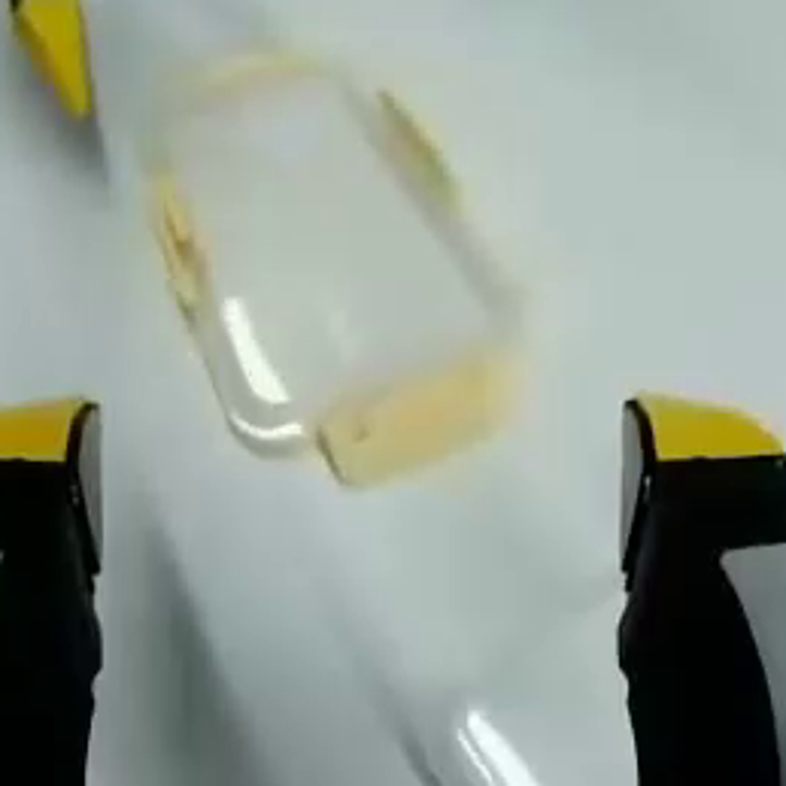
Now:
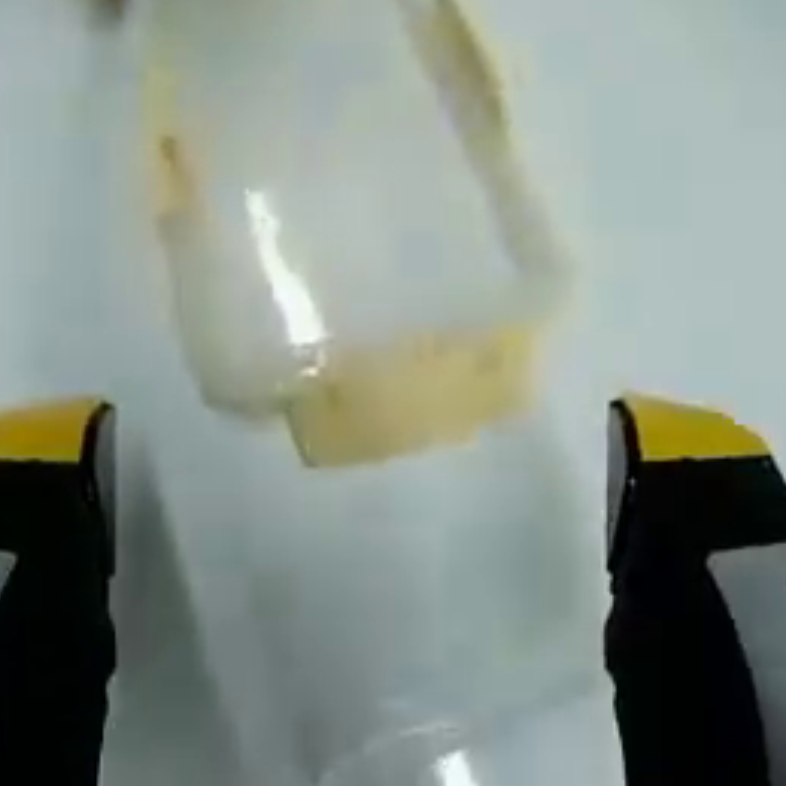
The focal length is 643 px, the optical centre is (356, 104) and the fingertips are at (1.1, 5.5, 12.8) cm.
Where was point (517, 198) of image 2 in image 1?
[471, 249]
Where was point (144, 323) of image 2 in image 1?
[181, 393]
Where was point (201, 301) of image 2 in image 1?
[230, 366]
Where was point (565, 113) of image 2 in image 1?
[504, 176]
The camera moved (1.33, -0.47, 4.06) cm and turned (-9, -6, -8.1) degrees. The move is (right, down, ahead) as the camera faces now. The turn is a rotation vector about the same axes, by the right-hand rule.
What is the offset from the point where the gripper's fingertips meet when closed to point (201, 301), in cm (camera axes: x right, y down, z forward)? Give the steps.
Same point in image 1: (230, 366)
Lens distortion: too large to triangulate
Depth ≈ 17.4 cm
Right of the camera ≈ -4.4 cm
Down from the camera ≈ 5.7 cm
Offset = (right, down, depth) - fingertips = (-4.4, 5.7, 17.4) - (1.1, 5.5, 12.8) = (-5.5, 0.2, 4.6) cm
Between the fingers? no
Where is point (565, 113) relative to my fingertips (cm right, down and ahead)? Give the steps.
Same point in image 1: (504, 176)
Lens distortion: too large to triangulate
Depth ≈ 22.7 cm
Right of the camera ≈ 7.7 cm
Down from the camera ≈ 0.3 cm
Offset = (right, down, depth) - fingertips = (7.7, 0.3, 22.7) - (1.1, 5.5, 12.8) = (6.6, -5.2, 9.9) cm
Between the fingers? no
